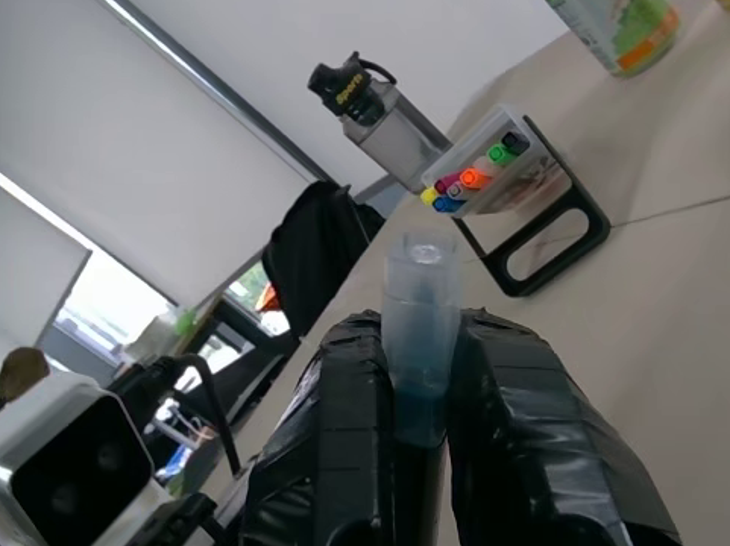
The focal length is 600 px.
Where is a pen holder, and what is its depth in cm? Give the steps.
Position in the image: (522, 182)
Edge pixels: (462, 138), (567, 268)
Size in pixels = sqrt((567 - 462)**2 + (268 - 138)**2) = 167 px
Physical size ~ 10.4 cm
Depth = focal length * physical size / size in pixels = 600 * 10.4 / 167 = 37.4 cm
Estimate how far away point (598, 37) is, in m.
0.452
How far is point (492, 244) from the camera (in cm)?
47.0
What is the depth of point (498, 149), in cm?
35.4
